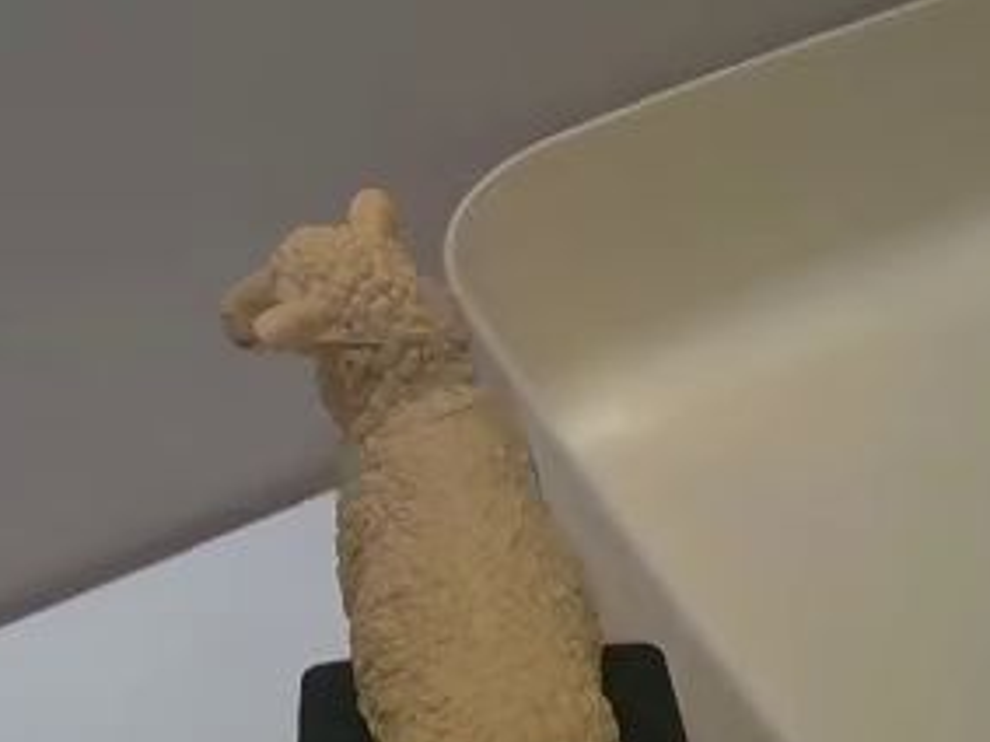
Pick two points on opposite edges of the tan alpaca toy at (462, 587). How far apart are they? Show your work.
True span ≈ 2.8 cm
Edge pixels: (346, 620), (572, 557)
Apparent span = √((572 − 346)² + (620 − 557)²) = 235 px
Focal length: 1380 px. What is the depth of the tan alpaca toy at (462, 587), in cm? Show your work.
Distance from the camera = focal length × true span / apparent span = 1380 × 2.8 / 235 = 16.4 cm
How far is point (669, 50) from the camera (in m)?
0.352
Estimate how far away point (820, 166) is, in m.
0.379
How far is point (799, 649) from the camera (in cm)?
31.6
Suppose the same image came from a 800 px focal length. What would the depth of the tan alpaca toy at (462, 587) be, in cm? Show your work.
Distance from the camera = focal length × true span / apparent span = 800 × 2.8 / 235 = 9.5 cm
